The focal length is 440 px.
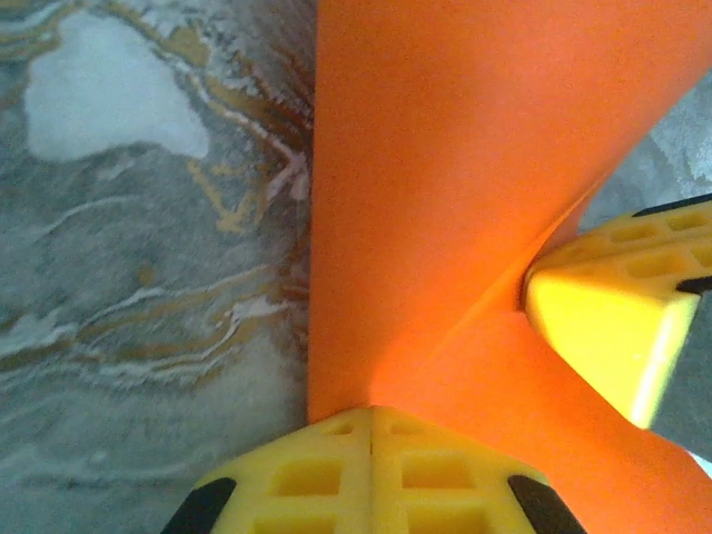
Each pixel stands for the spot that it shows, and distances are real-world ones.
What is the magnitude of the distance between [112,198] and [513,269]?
91mm

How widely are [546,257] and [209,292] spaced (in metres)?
0.089

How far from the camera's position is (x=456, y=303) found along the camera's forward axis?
101 mm

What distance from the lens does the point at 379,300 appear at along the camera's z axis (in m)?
0.088

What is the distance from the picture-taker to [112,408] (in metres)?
0.065

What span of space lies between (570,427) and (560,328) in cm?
5.4

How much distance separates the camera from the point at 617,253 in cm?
10.8

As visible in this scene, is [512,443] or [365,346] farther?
[512,443]

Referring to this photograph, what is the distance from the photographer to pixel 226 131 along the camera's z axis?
0.216ft

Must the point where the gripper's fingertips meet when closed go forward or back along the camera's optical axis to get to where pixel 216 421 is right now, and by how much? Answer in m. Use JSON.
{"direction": "back", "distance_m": 0.018}

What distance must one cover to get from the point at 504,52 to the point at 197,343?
8.2cm

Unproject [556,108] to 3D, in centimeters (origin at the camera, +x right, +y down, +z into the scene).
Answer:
(4.8, -3.9, 10.7)

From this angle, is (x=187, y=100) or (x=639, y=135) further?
(x=639, y=135)

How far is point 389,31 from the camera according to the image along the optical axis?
7.3 centimetres

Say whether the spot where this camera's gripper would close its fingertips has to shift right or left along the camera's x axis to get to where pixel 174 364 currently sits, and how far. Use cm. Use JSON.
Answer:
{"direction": "left", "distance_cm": 3.1}

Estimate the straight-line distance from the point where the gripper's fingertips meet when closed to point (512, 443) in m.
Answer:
0.057

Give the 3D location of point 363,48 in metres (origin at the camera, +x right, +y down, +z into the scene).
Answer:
(0.000, -0.036, 0.072)

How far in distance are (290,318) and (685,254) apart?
0.286ft

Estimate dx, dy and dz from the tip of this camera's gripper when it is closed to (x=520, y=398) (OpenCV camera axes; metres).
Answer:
(0.044, 0.003, 0.032)

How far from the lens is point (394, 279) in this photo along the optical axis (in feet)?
0.290

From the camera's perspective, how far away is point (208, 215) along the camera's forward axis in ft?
0.219

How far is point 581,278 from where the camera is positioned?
103 mm

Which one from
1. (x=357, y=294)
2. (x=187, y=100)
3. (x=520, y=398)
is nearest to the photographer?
(x=187, y=100)

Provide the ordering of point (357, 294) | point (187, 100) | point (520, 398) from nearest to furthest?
point (187, 100)
point (357, 294)
point (520, 398)

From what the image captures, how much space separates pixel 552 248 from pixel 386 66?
7.3cm

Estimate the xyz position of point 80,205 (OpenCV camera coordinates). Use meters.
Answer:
(-0.037, -0.008, 0.057)

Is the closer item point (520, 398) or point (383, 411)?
point (383, 411)
